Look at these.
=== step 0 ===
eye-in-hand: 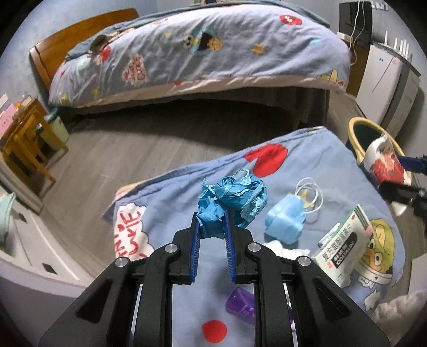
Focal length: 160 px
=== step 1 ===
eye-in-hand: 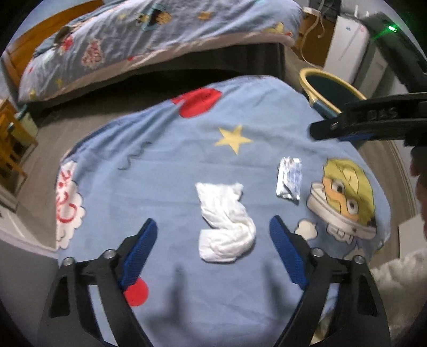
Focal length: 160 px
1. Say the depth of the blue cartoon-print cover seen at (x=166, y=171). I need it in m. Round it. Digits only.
0.21
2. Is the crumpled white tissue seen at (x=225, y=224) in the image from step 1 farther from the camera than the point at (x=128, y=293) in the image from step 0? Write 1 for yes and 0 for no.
1
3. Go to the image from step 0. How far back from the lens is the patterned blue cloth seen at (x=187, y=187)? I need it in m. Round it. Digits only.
0.27
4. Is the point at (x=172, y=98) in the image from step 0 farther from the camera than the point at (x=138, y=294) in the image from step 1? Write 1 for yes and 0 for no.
1
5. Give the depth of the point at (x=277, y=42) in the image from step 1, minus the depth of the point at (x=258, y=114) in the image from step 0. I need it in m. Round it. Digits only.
-0.46
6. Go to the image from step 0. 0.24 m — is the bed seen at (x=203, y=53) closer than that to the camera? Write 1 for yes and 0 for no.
0
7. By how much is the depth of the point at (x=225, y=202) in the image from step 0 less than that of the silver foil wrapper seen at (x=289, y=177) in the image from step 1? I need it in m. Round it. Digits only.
0.07
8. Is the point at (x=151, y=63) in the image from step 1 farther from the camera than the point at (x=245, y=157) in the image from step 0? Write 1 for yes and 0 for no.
1
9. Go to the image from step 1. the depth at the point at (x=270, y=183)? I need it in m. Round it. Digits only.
0.20
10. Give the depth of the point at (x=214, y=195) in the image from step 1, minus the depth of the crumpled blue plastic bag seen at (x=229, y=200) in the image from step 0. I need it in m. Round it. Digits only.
0.06
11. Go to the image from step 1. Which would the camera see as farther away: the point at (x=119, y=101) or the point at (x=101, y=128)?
point at (x=119, y=101)
